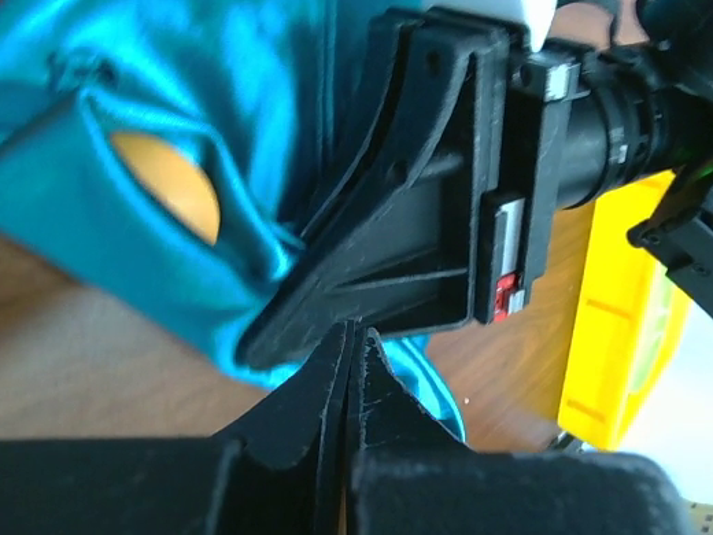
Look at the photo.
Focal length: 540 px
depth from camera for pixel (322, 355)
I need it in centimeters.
11.7
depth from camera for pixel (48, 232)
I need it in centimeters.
13.5
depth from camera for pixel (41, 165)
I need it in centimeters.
12.6
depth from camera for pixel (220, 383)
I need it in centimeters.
20.3
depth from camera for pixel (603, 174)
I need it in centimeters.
18.6
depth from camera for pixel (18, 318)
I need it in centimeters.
14.4
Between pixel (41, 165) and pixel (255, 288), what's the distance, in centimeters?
6.9
